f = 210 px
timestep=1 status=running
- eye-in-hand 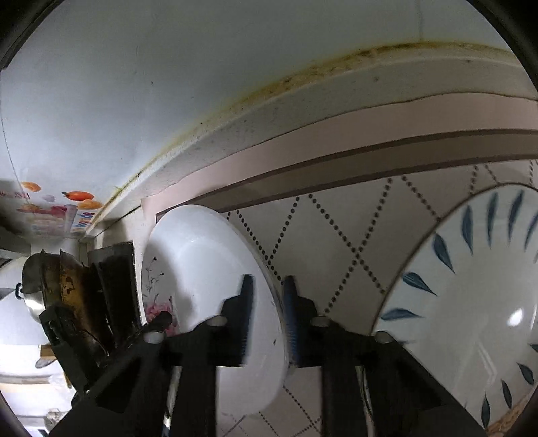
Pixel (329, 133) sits 129 millimetres from the camera.
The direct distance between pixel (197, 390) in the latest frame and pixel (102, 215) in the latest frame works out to 439 millimetres.
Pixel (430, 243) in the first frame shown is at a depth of 95 millimetres.
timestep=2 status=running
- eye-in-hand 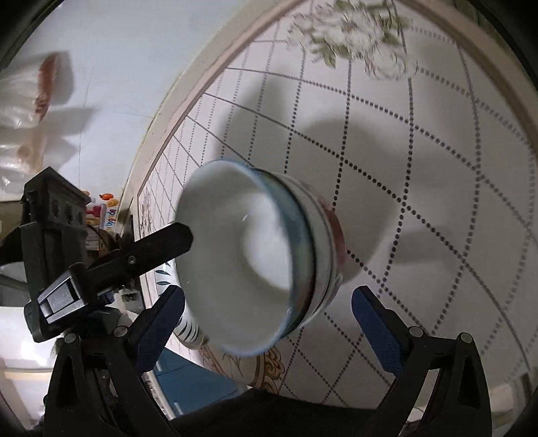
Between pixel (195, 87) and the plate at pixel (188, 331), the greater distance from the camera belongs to pixel (195, 87).
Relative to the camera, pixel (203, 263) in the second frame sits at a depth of 147 millimetres.
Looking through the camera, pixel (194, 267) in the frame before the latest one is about 200 millimetres away.
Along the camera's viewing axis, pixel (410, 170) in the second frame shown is 115 millimetres out.
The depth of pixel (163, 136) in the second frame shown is 431 millimetres.
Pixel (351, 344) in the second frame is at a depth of 145 millimetres.
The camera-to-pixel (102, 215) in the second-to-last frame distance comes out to 333 millimetres.
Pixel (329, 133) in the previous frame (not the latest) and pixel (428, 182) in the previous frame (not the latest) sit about 75 millimetres from each other.
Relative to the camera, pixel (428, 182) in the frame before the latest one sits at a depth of 95 millimetres.
